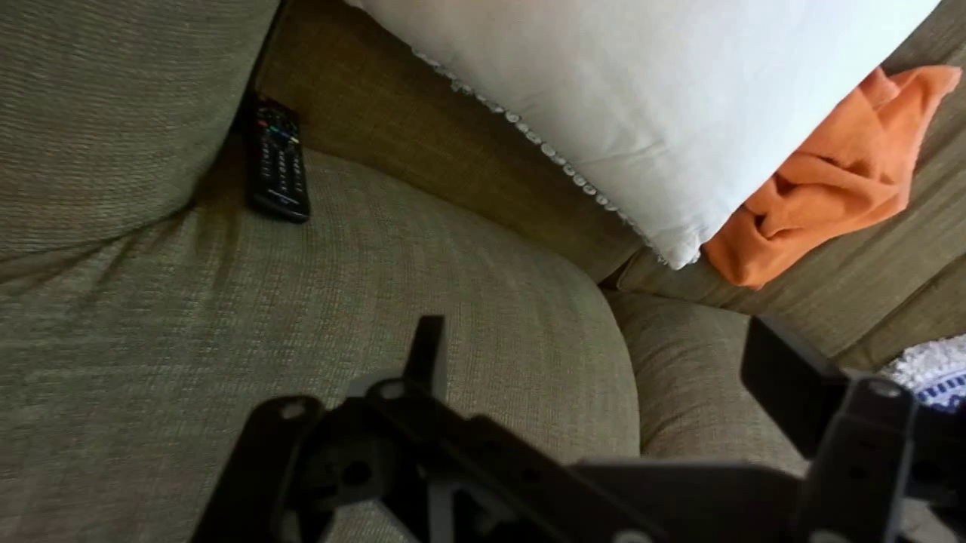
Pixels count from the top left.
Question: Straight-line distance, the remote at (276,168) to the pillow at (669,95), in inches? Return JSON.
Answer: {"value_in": 13.6}

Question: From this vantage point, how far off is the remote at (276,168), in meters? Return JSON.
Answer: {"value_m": 0.472}

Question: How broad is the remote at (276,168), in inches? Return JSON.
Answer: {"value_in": 1.9}

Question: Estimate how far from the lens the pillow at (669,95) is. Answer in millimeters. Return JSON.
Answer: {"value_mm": 484}

